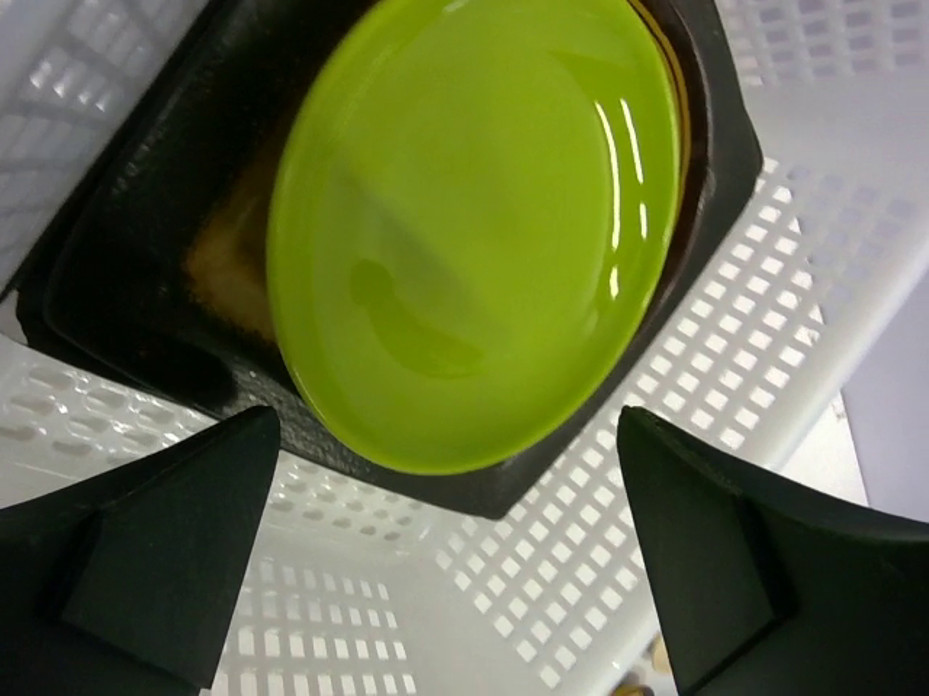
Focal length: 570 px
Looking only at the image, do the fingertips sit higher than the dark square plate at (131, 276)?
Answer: No
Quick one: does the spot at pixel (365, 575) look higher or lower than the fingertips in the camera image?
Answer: Lower
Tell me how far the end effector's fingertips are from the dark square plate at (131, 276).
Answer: Approx. 8.4 cm
